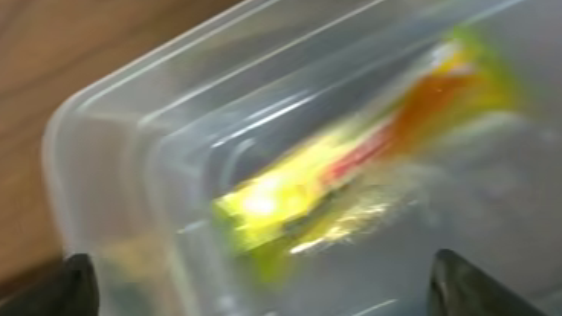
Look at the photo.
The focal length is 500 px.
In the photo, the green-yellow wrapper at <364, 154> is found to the right of the gripper.
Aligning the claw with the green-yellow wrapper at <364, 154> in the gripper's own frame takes 1.7 inches right and 1.1 inches down.
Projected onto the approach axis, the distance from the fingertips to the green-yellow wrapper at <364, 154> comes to 4.1 inches.
